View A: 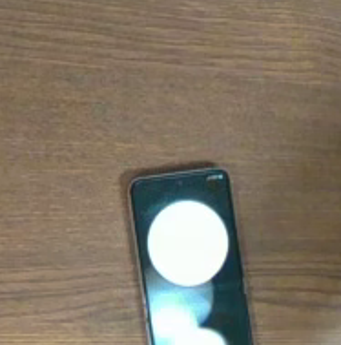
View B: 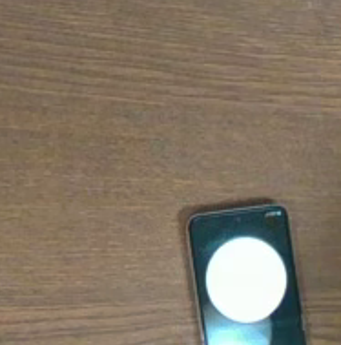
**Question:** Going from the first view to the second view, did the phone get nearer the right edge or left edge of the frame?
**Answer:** right edge

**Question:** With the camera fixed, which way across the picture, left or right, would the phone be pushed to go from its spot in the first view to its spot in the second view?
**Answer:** right

